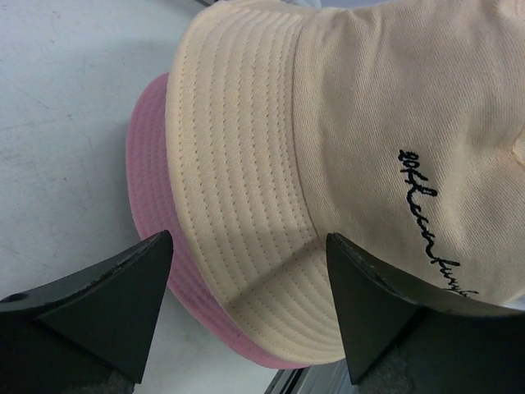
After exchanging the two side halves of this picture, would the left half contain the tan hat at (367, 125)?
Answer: yes
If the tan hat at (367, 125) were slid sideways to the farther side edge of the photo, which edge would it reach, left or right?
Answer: left
